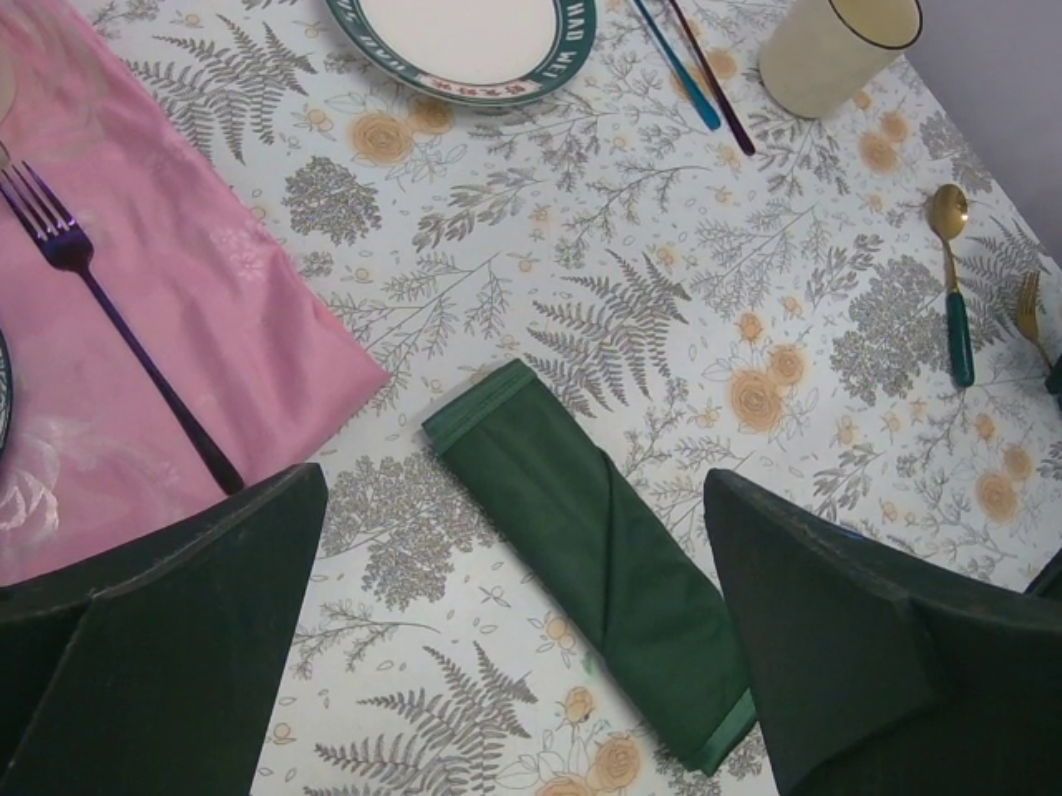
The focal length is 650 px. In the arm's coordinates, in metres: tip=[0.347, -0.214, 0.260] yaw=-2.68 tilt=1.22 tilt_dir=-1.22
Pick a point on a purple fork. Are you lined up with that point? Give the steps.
Purple fork: pixel (68, 249)
Where the gripper would land if it went straight down: (393, 563)
Error right in the image ≈ -0.189 m
Error up in the image ≈ 0.161 m
Image right, in the arm's axes = (cos(yaw), sin(yaw)) = (cos(-2.68), sin(-2.68)) = (-0.895, -0.445)
Image up, in the arm's axes = (-sin(yaw), cos(yaw)) = (0.445, -0.895)
Move = error right × image right + error up × image up = -0.189 × (-0.895, -0.445) + 0.161 × (0.445, -0.895) = (0.241, -0.060) m
Goal = tip + move = (0.347, -0.214) + (0.241, -0.060) = (0.588, -0.274) m
Distance to move = √(0.241² + (-0.060)²) = 0.248 m
Lined up (within 0.02 m)? 0.248 ≥ 0.02, so no
